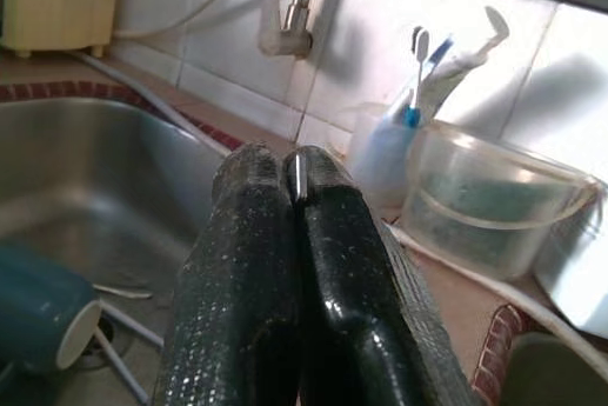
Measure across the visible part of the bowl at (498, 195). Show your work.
Physical span ≈ 9.5 cm
Edges: (471, 269), (516, 148)
Span in the image = sqrt((516 - 471)^2 + (269 - 148)^2) = 129 px
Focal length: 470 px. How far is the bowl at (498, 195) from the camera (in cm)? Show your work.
Distance = focal length * physical span / span in the image = 470 * 9.5 / 129 = 34.6 cm
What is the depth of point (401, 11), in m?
0.470
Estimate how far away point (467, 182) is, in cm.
34.2
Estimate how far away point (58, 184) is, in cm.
56.4
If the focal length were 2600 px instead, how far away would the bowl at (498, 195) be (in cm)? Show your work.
Distance = focal length * physical span / span in the image = 2600 * 9.5 / 129 = 191.5 cm
